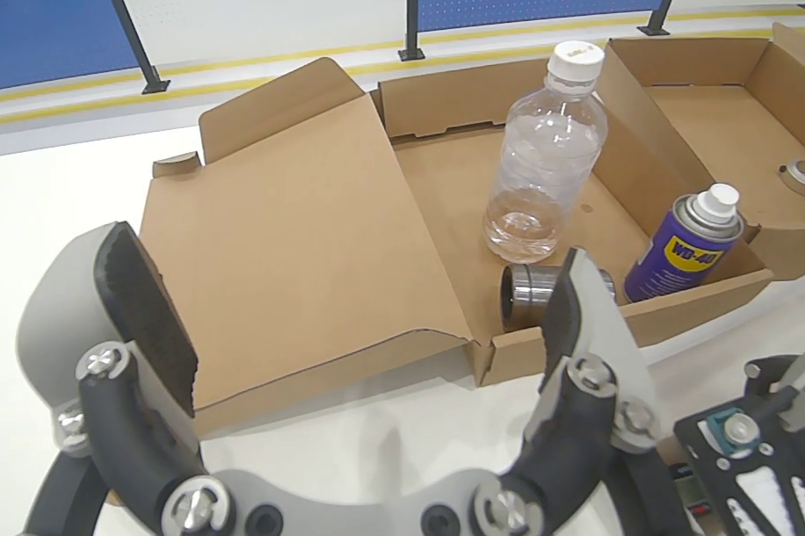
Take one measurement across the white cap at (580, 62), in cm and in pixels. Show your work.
True span ≈ 2.9 cm
Endpoints: (552, 54), (600, 68)
Apparent span = √((600 − 552)² + (68 − 54)²) = 50 px
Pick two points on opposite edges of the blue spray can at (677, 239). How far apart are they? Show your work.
True span ≈ 4.2 cm
Endpoints: (660, 224), (709, 268)
Apparent span = √((709 − 660)² + (268 − 224)²) = 66 px
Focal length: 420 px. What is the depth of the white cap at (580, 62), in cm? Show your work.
Distance = focal length × true span / apparent span = 420 × 2.9 / 50 = 24.4 cm
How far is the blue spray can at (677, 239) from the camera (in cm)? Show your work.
Distance = focal length × true span / apparent span = 420 × 4.2 / 66 = 26.7 cm
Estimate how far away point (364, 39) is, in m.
2.285
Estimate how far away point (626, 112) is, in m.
0.464
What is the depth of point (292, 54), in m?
2.310
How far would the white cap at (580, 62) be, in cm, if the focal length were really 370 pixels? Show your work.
Distance = focal length × true span / apparent span = 370 × 2.9 / 50 = 21.5 cm
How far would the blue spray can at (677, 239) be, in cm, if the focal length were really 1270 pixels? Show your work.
Distance = focal length × true span / apparent span = 1270 × 4.2 / 66 = 80.8 cm
